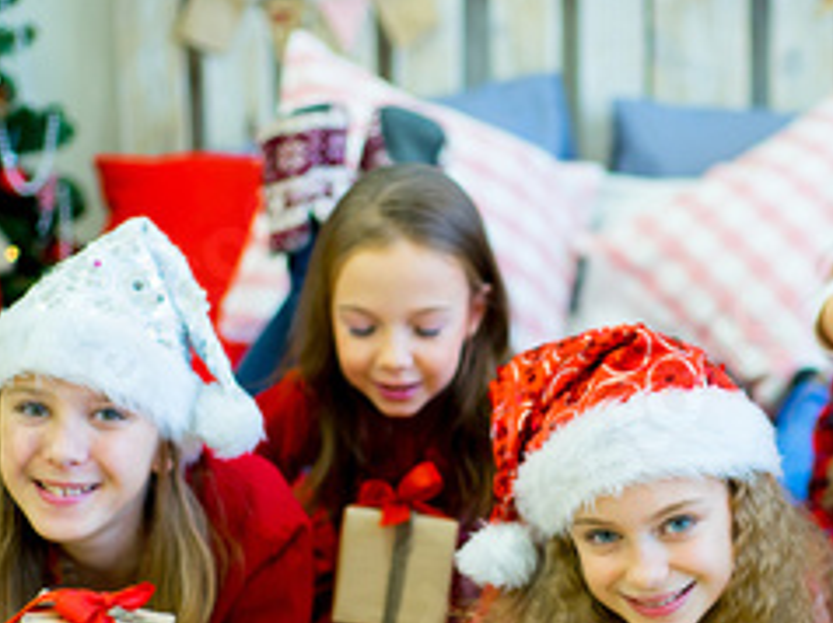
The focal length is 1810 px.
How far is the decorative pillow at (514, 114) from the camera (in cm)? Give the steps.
Edge pixels: (440, 97), (572, 157)
True size ≈ 25.6 cm
Size in pixels = sqrt((572 - 440)^2 + (157 - 97)^2) = 145 px
Depth = focal length * true size / size in pixels = 1810 * 25.6 / 145 = 319.6 cm
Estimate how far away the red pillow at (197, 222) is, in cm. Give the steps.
Edge pixels: (95, 173), (261, 173)
True size ≈ 28.5 cm
Size in pixels = 261 - 95 = 166 px
Depth = focal length * true size / size in pixels = 1810 * 28.5 / 166 = 310.8 cm
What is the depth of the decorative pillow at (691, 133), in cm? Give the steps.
Edge pixels: (613, 106), (792, 120)
True size ≈ 31.4 cm
Size in pixels = sqrt((792 - 613)^2 + (120 - 106)^2) = 180 px
Depth = focal length * true size / size in pixels = 1810 * 31.4 / 180 = 315.7 cm
